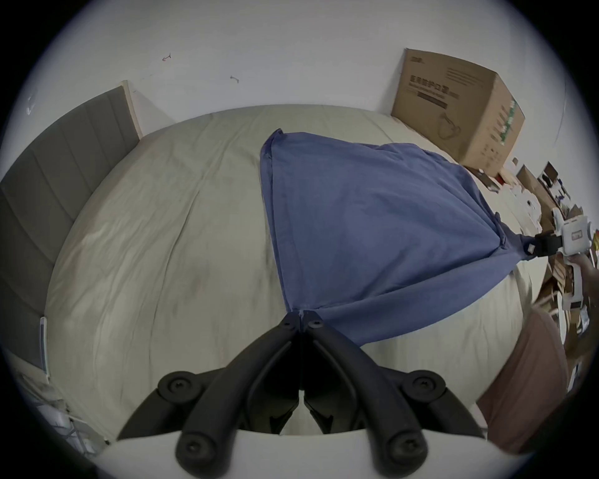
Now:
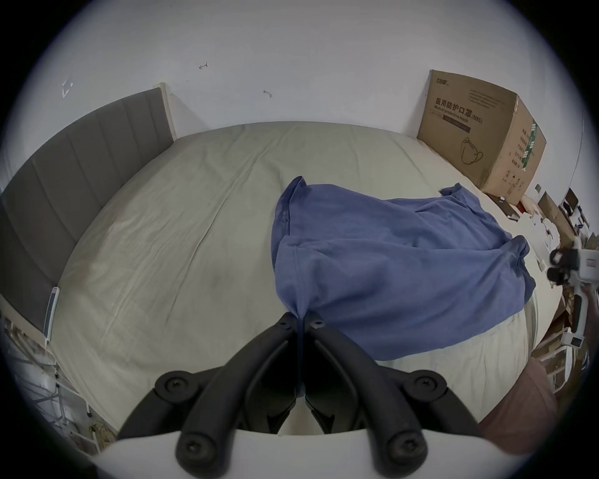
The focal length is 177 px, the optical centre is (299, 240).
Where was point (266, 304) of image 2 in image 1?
[255, 301]
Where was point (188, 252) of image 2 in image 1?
[163, 255]
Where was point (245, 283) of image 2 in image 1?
[228, 280]
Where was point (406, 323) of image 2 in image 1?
[406, 303]
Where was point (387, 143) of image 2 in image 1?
[361, 121]
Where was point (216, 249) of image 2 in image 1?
[192, 246]
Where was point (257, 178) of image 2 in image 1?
[229, 166]
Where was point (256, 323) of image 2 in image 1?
[247, 323]
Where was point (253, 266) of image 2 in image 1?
[235, 260]
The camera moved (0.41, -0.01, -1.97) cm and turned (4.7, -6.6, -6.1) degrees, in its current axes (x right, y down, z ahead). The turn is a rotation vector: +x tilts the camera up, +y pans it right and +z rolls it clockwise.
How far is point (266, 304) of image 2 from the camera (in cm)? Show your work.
Same point in image 1: (255, 301)
Lens distortion: small
With the camera's turn undone = (255, 301) rotated by (-4.7, 6.6, 6.1) degrees = (268, 312)
Parallax in y = 312 - 304 = 8 px, too small to triangulate
Depth by eye: about 19.8 cm
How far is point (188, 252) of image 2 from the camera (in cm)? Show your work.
Same point in image 1: (163, 255)
Lens distortion: too large to triangulate
Depth by eye: about 24.5 cm
